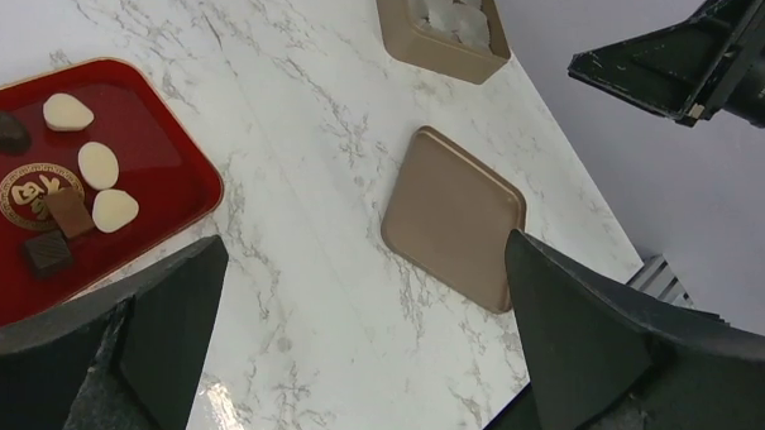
Would the round gold emblem mostly fit inside a crop of the image's right half?
No
From the camera's view, is it false that the round gold emblem is to the left of the gripper?
No
Cutting the print down the middle and keeping only the right piece, would you still have most of the red tray near [176, 186]?
No
